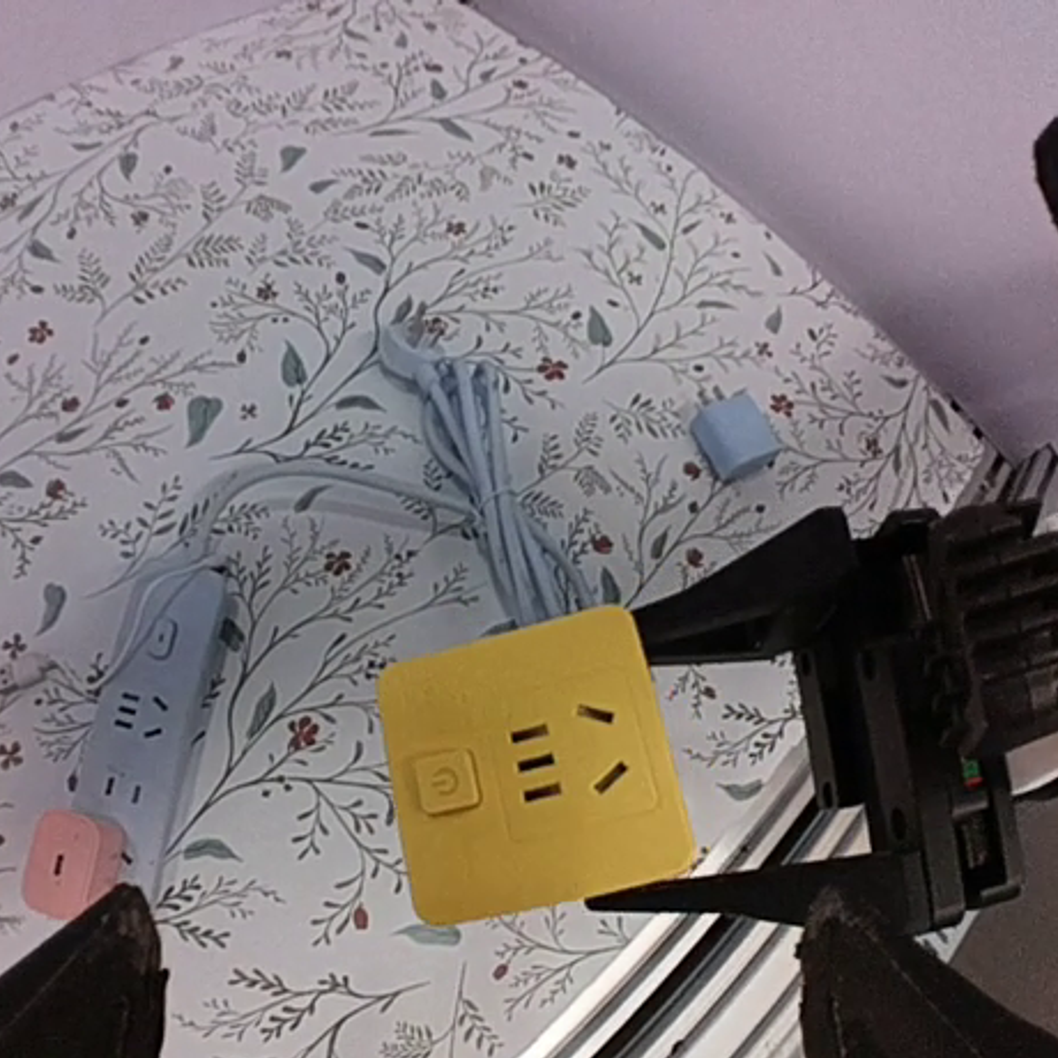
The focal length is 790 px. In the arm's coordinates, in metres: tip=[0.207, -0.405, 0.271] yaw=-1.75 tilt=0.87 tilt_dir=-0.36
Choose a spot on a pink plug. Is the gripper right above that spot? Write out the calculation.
Pink plug: at (74, 863)
Where the gripper would land: (417, 918)
Gap right in the image ≈ -0.113 m
Gap up in the image ≈ 0.002 m
Image right, in the arm's axes = (cos(yaw), sin(yaw)) = (cos(-1.75), sin(-1.75)) = (-0.178, -0.984)
Image up, in the arm's axes = (-sin(yaw), cos(yaw)) = (0.984, -0.178)
Move = gap right × image right + gap up × image up = -0.113 × (-0.178, -0.984) + 0.002 × (0.984, -0.178) = (0.022, 0.111) m
Goal = tip + move = (0.207, -0.405) + (0.022, 0.111) = (0.229, -0.294) m
Length of the move = √(0.022² + 0.111²) = 0.113 m
Lined up (within 0.02 m)? 0.113 ≥ 0.02, so no
